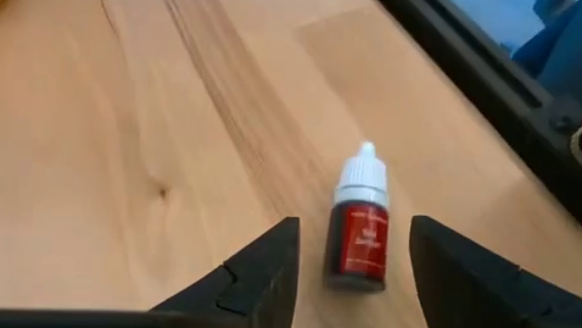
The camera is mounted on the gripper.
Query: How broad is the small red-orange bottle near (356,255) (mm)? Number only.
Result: 18
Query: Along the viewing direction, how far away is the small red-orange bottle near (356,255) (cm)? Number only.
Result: 11.7
